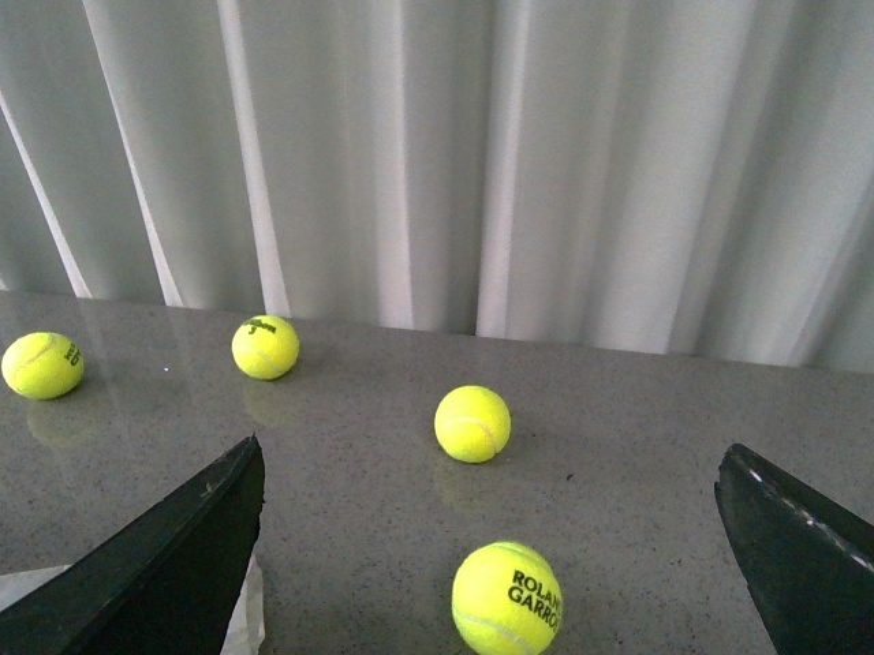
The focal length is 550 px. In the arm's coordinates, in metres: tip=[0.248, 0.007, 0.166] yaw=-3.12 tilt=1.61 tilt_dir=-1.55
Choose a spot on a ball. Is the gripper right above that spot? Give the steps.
Ball: at (508, 606)
Going straight down, the gripper lands: below the picture
Offset right in the picture ~ 0.027 m
Offset up in the picture ~ 0.117 m
Picture right, in the arm's axes = (cos(yaw), sin(yaw)) = (cos(-3.12), sin(-3.12)) = (-1.000, -0.022)
Picture up, in the arm's axes = (-sin(yaw), cos(yaw)) = (0.022, -1.000)
Move = offset right * picture right + offset up * picture up = 0.027 * (-1.000, -0.022) + 0.117 * (0.022, -1.000) = (-0.024, -0.118) m
Target = tip + move = (0.248, 0.007) + (-0.024, -0.118) = (0.224, -0.111) m
Length of the move = sqrt((-0.024)**2 + (-0.118)**2) = 0.120 m
Lined up (within 0.02 m)? 0.120 >= 0.02, so no
